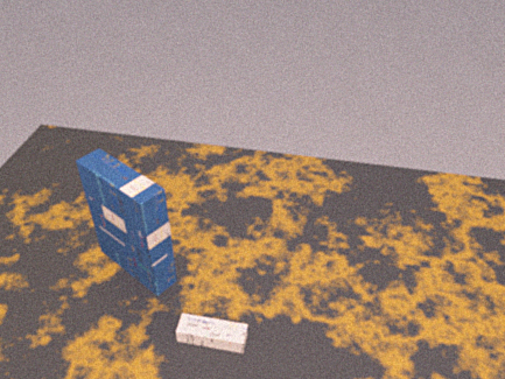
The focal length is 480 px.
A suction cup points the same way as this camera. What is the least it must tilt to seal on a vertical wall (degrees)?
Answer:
40
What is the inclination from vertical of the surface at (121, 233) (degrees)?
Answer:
0
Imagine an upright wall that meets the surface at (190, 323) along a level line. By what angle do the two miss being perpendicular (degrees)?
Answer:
0
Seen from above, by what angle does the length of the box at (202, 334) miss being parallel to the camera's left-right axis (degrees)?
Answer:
10
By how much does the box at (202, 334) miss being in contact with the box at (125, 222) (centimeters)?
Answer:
4.8
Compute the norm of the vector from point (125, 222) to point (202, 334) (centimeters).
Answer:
13.9
